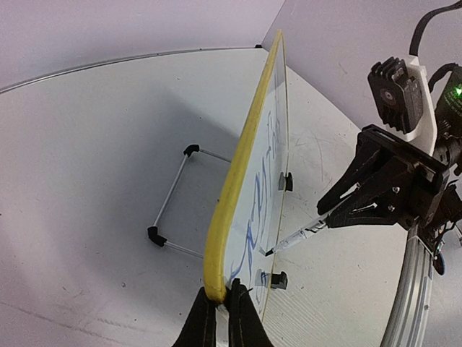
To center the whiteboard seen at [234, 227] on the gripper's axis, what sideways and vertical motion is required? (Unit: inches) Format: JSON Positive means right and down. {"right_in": 0.1, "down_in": -1.3}
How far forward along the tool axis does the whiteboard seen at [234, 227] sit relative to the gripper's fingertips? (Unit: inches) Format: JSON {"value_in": 0.2}
